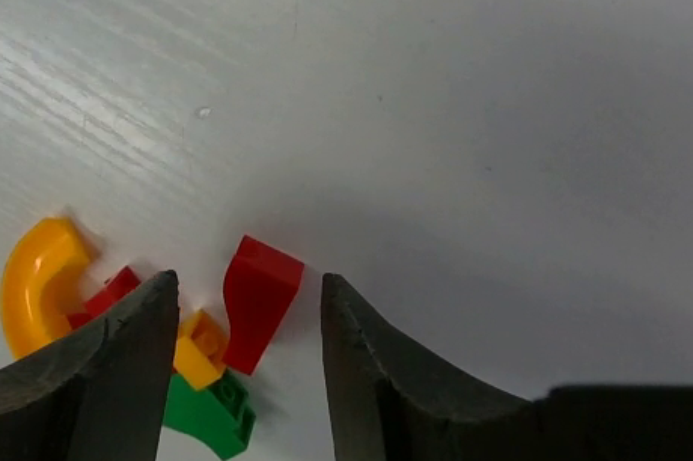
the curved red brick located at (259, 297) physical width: 0.7 inches
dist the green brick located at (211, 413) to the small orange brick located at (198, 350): 0.8 inches
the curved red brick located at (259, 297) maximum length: 1.3 inches
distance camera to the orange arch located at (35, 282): 6.6 inches
